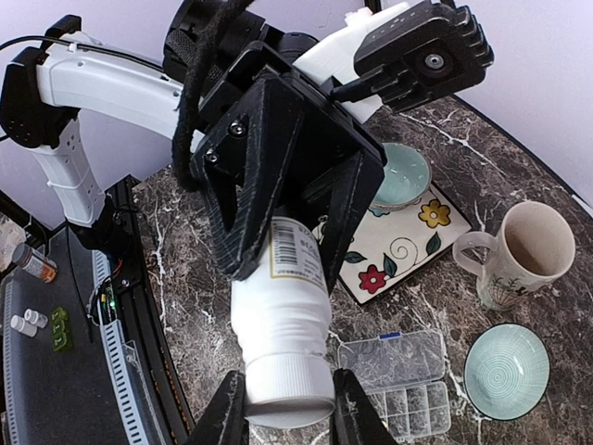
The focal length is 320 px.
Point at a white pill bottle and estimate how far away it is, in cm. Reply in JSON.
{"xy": [281, 311], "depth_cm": 9.2}
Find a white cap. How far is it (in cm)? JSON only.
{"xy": [291, 394], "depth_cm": 7.5}
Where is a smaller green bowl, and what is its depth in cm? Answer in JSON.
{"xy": [409, 173], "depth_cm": 44.7}
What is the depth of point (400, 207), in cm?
40.7
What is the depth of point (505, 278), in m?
0.28
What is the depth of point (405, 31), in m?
0.10
